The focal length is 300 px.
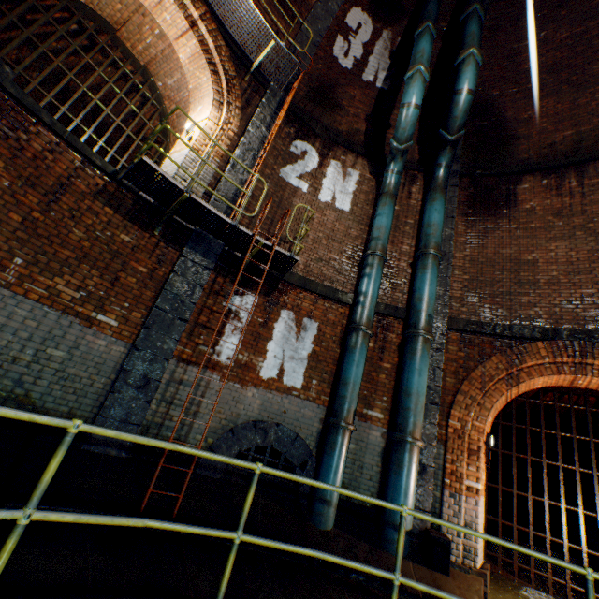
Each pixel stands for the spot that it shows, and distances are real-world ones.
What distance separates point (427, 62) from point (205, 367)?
8.95m

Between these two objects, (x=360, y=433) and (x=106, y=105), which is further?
(x=106, y=105)

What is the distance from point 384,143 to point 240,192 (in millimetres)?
5485

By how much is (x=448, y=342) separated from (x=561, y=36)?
985 cm

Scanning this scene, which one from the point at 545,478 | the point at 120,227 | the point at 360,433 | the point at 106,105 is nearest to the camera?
the point at 120,227

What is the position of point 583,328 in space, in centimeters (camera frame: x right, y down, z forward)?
(576, 60, 607)

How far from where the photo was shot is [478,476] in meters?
5.65

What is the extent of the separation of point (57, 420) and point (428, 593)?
16.8 feet

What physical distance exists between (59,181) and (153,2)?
4.99 m

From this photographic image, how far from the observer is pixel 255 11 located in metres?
6.91

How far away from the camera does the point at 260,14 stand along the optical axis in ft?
22.6

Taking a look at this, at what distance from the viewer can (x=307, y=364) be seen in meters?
6.64

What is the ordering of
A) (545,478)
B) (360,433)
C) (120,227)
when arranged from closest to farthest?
(120,227), (360,433), (545,478)

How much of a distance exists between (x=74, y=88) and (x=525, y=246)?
14.4m

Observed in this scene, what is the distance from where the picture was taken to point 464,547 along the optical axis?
5.25m

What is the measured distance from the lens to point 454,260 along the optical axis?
777cm

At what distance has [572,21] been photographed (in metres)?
8.61

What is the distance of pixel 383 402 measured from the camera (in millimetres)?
6465

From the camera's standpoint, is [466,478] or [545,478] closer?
[466,478]

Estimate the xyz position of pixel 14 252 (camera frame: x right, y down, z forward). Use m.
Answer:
(-4.13, -0.68, 4.34)

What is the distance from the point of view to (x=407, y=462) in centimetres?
542

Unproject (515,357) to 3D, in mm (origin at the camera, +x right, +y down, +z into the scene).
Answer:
(4488, 1197, 6230)

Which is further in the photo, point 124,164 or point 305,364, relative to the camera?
point 124,164
